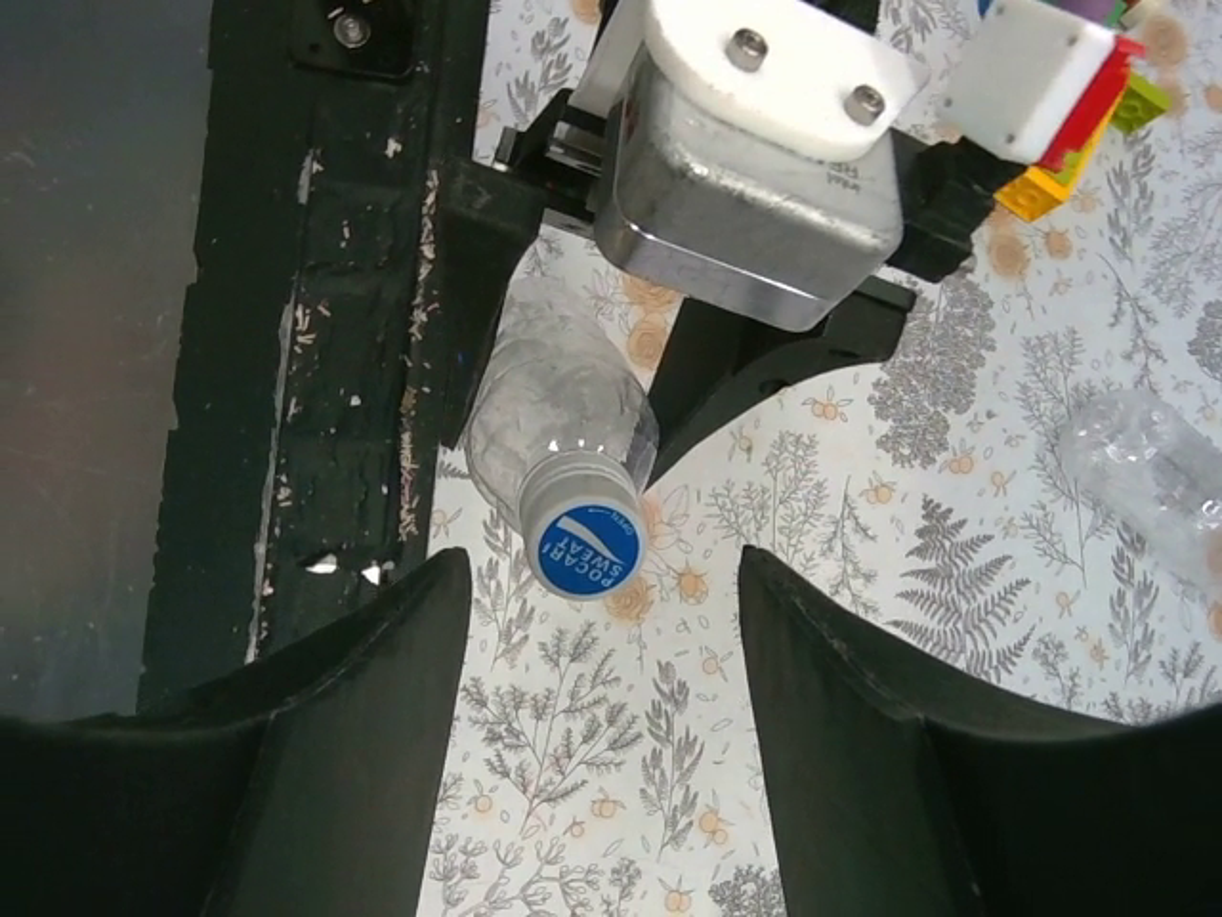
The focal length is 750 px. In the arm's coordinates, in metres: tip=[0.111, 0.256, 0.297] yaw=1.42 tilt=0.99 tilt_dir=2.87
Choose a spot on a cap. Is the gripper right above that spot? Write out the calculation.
Cap: pixel (579, 507)
Where the gripper would land: (584, 561)
Offset right in the image ~ -0.002 m
Offset up in the image ~ 0.013 m
Image right, in the arm's axes = (cos(yaw), sin(yaw)) = (cos(1.42), sin(1.42)) = (0.150, 0.989)
Image up, in the arm's axes = (-sin(yaw), cos(yaw)) = (-0.989, 0.150)
Move = offset right * image right + offset up * image up = -0.002 * (0.150, 0.989) + 0.013 * (-0.989, 0.150) = (-0.013, 0.000) m
Target = tip + move = (0.111, 0.256) + (-0.013, 0.000) = (0.098, 0.256) m
Distance to move = sqrt((-0.013)**2 + 0.000**2) = 0.013 m
Lined up (within 0.02 m)? 0.013 < 0.02, so yes
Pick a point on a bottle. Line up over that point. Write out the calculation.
Bottle: pixel (562, 430)
Where the gripper would land: (584, 561)
Offset right in the image ~ -0.003 m
Offset up in the image ~ 0.035 m
Image right, in the arm's axes = (cos(yaw), sin(yaw)) = (cos(1.42), sin(1.42)) = (0.150, 0.989)
Image up, in the arm's axes = (-sin(yaw), cos(yaw)) = (-0.989, 0.150)
Move = offset right * image right + offset up * image up = -0.003 * (0.150, 0.989) + 0.035 * (-0.989, 0.150) = (-0.035, 0.002) m
Target = tip + move = (0.111, 0.256) + (-0.035, 0.002) = (0.076, 0.258) m
Distance to move = sqrt((-0.035)**2 + 0.002**2) = 0.035 m
Lined up to begin with (within 0.02 m)? 0.035 >= 0.02, so no
